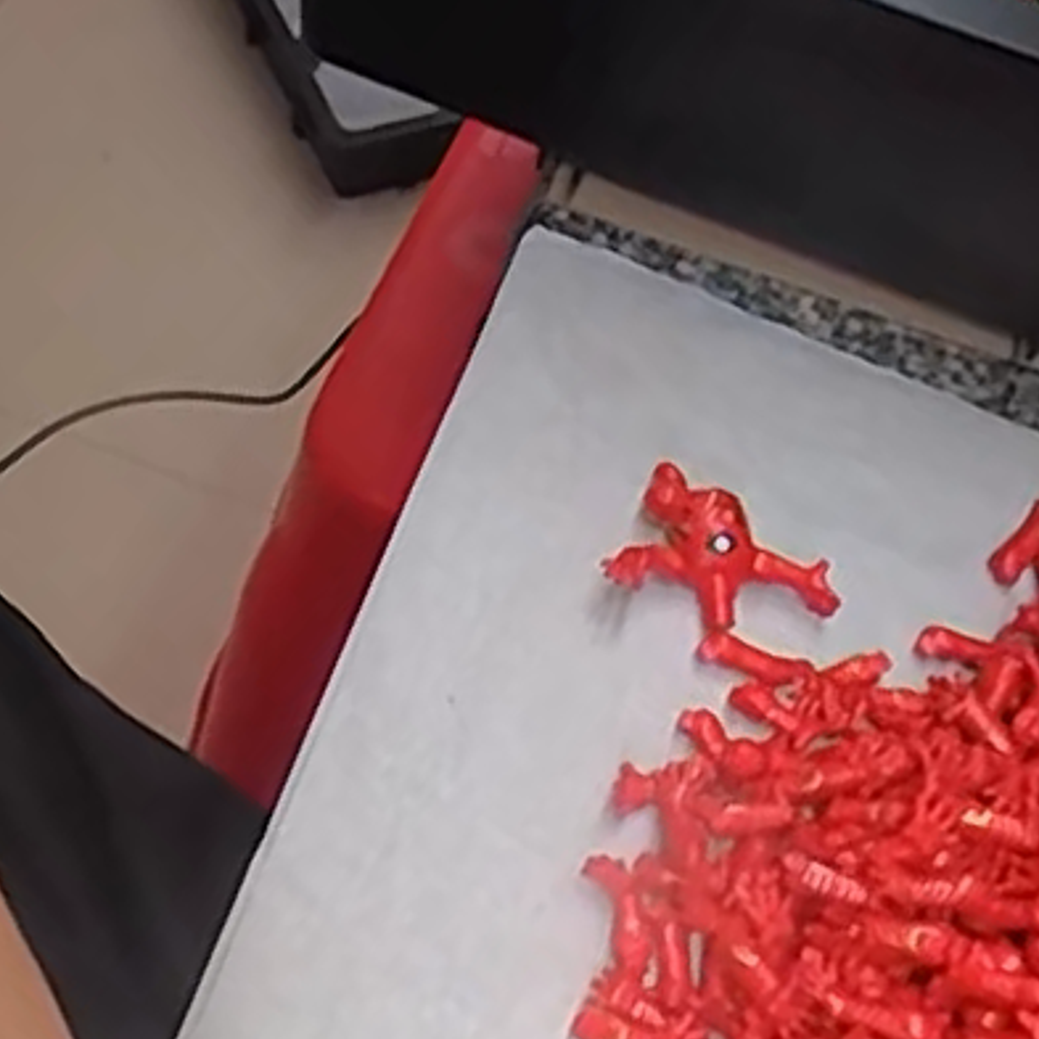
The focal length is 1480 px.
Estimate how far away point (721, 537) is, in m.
0.314
